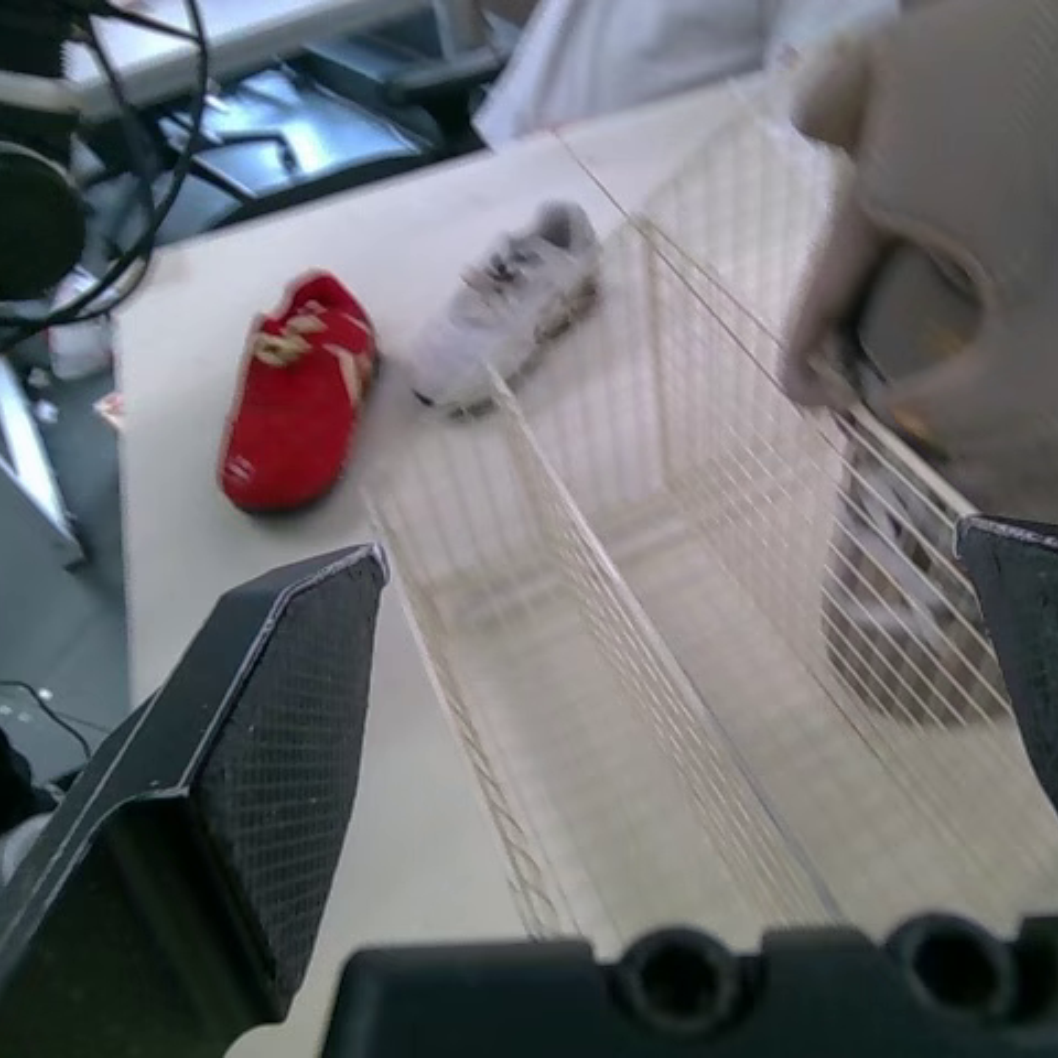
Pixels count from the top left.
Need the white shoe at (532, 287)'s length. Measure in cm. 15.2
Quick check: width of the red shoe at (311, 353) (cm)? 7.1
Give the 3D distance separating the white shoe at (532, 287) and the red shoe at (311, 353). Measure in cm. 13.4
